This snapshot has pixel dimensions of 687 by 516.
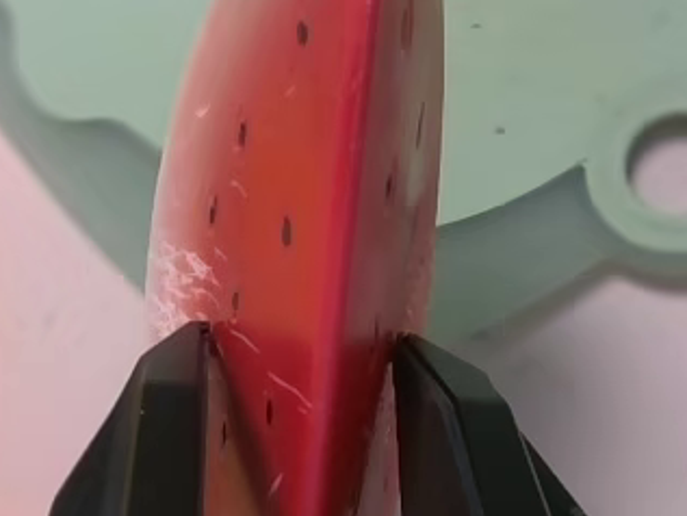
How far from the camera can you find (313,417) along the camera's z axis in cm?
9.9

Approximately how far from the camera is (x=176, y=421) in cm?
9.4

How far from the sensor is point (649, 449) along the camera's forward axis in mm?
179

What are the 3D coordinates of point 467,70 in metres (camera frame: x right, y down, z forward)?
(0.025, -0.038, 0.183)

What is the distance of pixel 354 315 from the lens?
0.332ft

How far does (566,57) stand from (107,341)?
0.392 ft

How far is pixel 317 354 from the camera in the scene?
9.9cm

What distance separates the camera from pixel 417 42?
107 mm

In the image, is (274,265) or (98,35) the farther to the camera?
(98,35)

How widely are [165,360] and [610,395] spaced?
10.8 centimetres

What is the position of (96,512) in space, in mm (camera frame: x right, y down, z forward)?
(-25, 26, 84)

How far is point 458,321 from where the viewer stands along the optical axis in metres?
0.18

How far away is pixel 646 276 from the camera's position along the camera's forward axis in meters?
0.18

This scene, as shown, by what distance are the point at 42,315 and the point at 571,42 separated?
135 millimetres

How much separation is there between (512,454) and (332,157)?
38 millimetres

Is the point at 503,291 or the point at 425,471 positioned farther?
the point at 503,291

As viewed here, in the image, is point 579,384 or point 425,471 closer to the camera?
point 425,471

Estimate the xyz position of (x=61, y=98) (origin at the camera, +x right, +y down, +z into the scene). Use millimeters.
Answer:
(-68, -39, 204)

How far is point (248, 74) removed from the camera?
4.30 inches

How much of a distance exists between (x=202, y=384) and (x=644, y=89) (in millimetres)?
116

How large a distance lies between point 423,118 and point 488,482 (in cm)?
4.8
